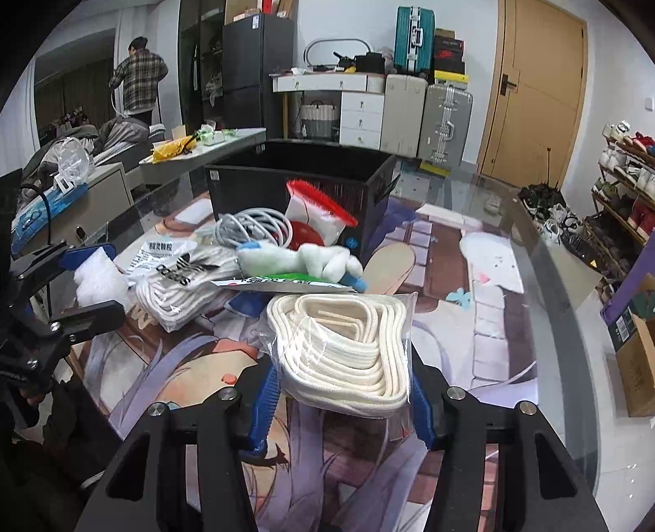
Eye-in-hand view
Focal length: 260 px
the surface at (403,481) depth estimate (cm) ... 9
farther one between the surface at (413,319) and the surface at (479,169) ... surface at (479,169)
the surface at (467,397) observed depth (cm) ... 7
